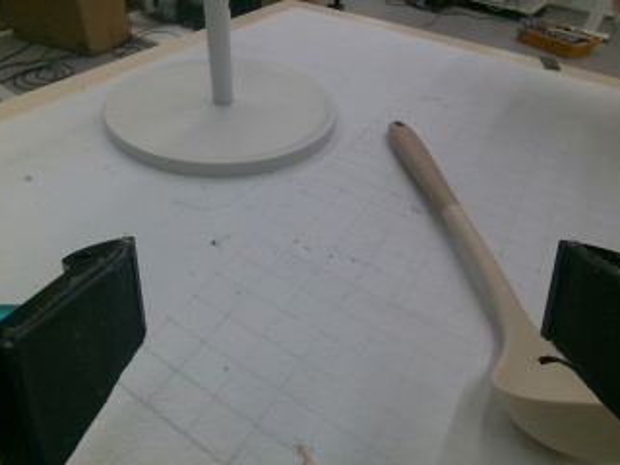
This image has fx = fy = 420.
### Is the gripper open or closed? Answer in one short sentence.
The gripper is open.

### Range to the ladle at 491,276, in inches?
It's 9.8in away.

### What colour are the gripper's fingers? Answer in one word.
Black

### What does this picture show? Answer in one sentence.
A white table marked with faint grid lines holds a beige ladle and a round white base with an upright pole, seen between two black gripper fingers.

